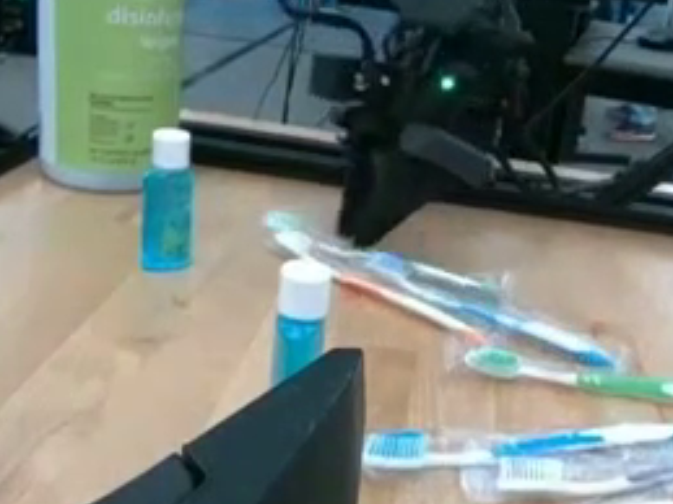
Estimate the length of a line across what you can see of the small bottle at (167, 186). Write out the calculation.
Physical size ~ 9.4 cm
Edges: (167, 128), (167, 271)
Size in pixels = 271 - 128 = 143 px
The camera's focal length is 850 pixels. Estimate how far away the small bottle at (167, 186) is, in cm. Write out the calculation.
Depth = focal length * physical size / size in pixels = 850 * 9.4 / 143 = 55.9 cm
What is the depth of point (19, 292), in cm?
49.2
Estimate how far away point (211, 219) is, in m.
0.642
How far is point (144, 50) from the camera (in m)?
0.629
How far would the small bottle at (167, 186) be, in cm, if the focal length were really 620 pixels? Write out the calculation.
Depth = focal length * physical size / size in pixels = 620 * 9.4 / 143 = 40.8 cm
